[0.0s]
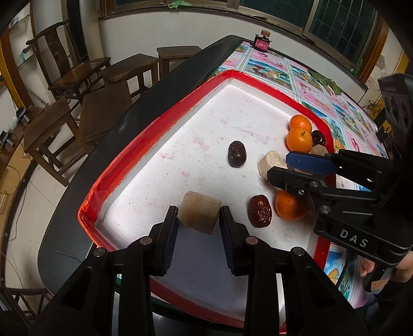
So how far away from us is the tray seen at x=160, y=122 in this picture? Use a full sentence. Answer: The camera sees the tray seen at x=160, y=122 at a depth of 14.7 cm.
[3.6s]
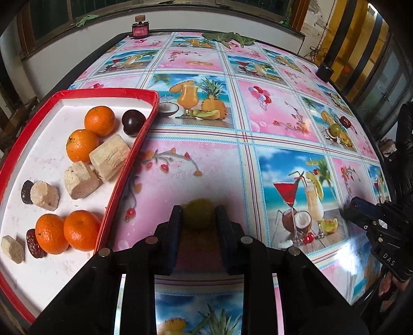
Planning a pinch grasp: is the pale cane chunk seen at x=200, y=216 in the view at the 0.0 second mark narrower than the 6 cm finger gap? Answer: yes
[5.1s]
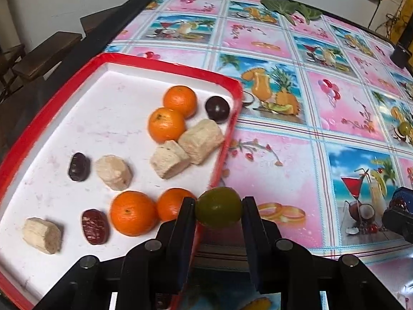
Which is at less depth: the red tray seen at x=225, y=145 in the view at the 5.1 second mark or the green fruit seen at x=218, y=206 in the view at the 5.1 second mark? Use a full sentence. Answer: Weighing the red tray seen at x=225, y=145 in the view at the 5.1 second mark against the green fruit seen at x=218, y=206 in the view at the 5.1 second mark for camera distance, the nearer is the green fruit.
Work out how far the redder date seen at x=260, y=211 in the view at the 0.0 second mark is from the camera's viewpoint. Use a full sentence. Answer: Seen from the camera, the redder date seen at x=260, y=211 in the view at the 0.0 second mark lies at a depth of 12.4 cm.
